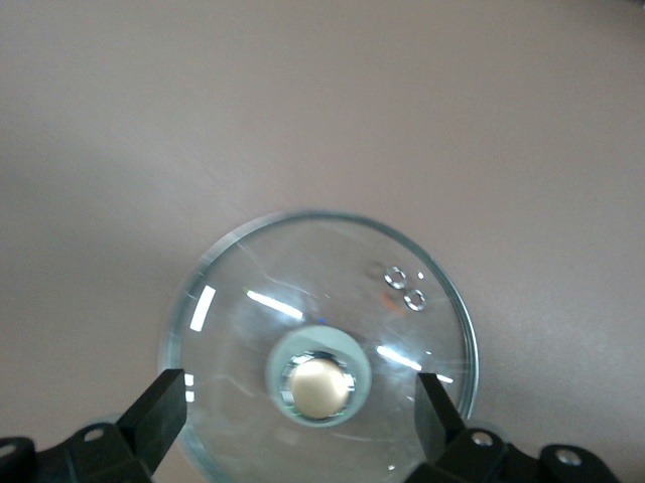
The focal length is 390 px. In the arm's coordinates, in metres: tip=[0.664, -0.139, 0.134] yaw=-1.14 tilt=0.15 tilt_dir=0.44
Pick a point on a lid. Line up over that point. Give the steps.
Lid: at (309, 317)
Going straight down, the gripper lands at: (311, 347)
Error right in the image ~ -0.003 m
Error up in the image ~ 0.016 m
Image right, in the arm's axes = (cos(yaw), sin(yaw)) = (cos(-1.14), sin(-1.14)) = (0.418, -0.909)
Image up, in the arm's axes = (-sin(yaw), cos(yaw)) = (0.909, 0.418)
Move = error right * image right + error up * image up = -0.003 * (0.418, -0.909) + 0.016 * (0.909, 0.418) = (0.013, 0.009) m
Goal = tip + move = (0.664, -0.139) + (0.013, 0.009) = (0.677, -0.130) m
Length of the move = sqrt(0.013**2 + 0.009**2) = 0.016 m
Lined up before the move (within 0.02 m)? 0.016 < 0.02, so yes
